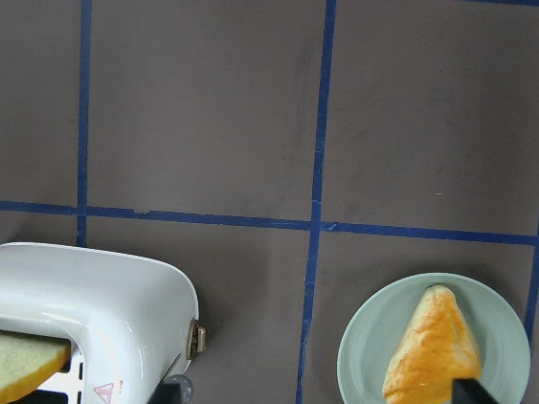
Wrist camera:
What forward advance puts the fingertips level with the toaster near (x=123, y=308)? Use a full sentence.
The toaster near (x=123, y=308) lies ahead of the gripper tips, along the gripper axis, by 0.171 metres.

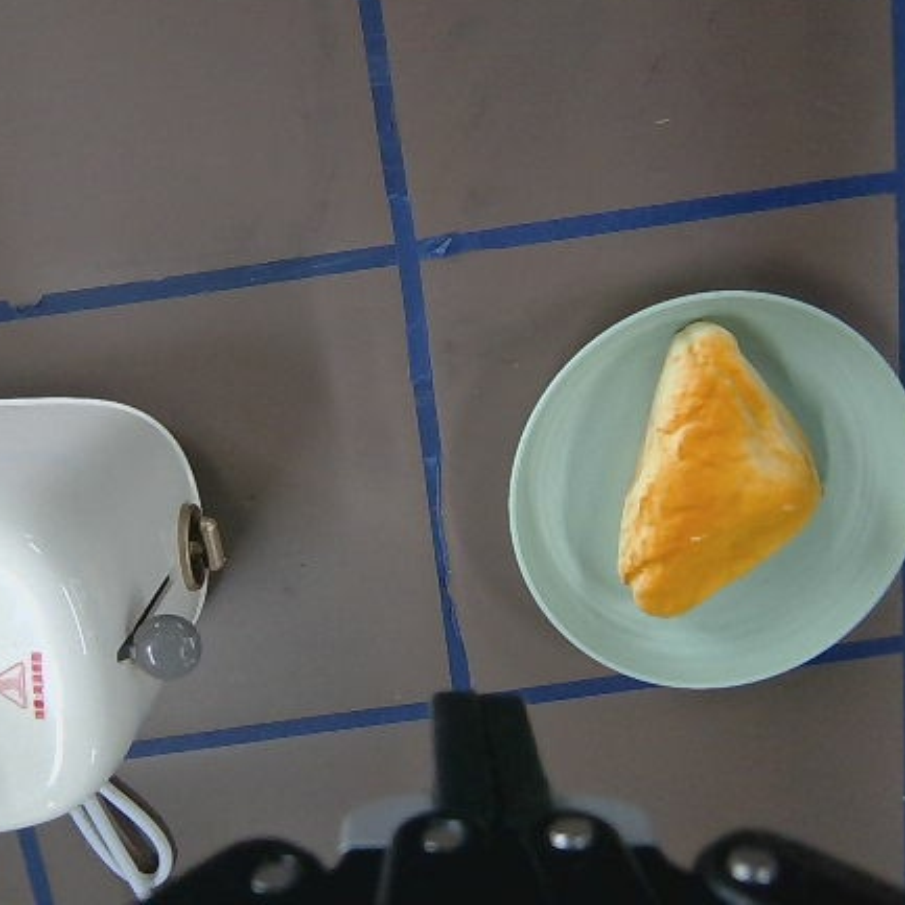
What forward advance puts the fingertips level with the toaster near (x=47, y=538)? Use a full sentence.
The toaster near (x=47, y=538) lies ahead of the gripper tips, along the gripper axis, by 0.175 metres.

